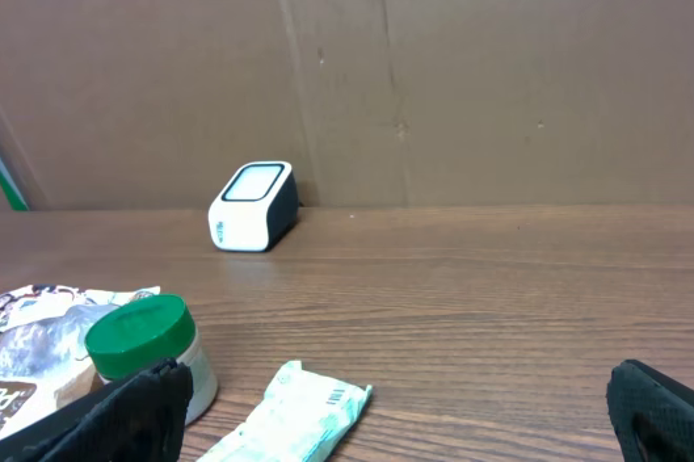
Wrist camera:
How far are the pincers' tips from the green-lidded jar?
approx. 0.273 meters
